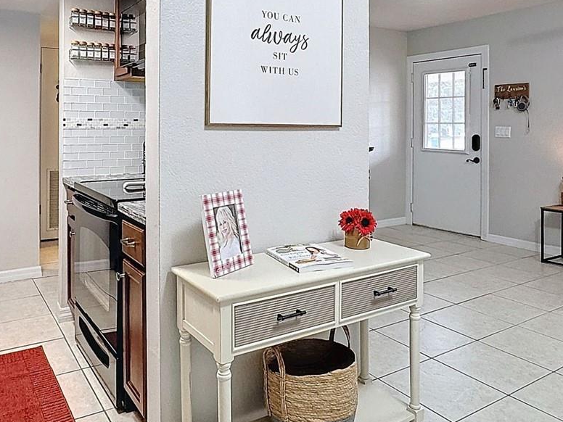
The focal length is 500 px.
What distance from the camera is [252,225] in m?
1.98

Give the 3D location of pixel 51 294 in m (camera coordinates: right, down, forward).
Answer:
(-1.75, 0.61, 3.76)

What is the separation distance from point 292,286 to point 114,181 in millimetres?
1822

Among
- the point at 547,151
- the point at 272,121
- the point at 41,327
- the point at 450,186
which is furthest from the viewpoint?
the point at 450,186

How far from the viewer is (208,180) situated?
1.83 meters

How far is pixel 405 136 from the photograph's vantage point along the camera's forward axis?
6.54 m

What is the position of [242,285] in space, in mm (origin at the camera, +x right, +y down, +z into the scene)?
(-131, 220, 1622)

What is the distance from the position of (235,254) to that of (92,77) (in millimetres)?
2206

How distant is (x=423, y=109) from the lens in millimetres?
6333

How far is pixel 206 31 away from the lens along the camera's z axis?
171cm

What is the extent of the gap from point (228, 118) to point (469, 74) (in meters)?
4.70

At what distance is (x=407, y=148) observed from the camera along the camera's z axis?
6573mm

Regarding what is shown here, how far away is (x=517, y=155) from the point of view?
5.45m

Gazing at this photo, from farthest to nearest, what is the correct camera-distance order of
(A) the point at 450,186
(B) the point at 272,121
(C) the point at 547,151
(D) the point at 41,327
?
1. (A) the point at 450,186
2. (C) the point at 547,151
3. (D) the point at 41,327
4. (B) the point at 272,121

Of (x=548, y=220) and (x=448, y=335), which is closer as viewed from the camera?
(x=448, y=335)

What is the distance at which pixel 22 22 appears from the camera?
147 inches

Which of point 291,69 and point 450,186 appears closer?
point 291,69

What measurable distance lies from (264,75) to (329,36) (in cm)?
37

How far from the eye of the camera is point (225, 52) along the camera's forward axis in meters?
1.77

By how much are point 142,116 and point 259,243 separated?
6.51 ft

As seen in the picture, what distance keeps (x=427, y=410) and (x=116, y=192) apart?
179 cm

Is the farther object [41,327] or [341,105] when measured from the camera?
[41,327]

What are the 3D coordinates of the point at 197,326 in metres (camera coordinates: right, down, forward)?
(-0.28, 0.36, 1.69)
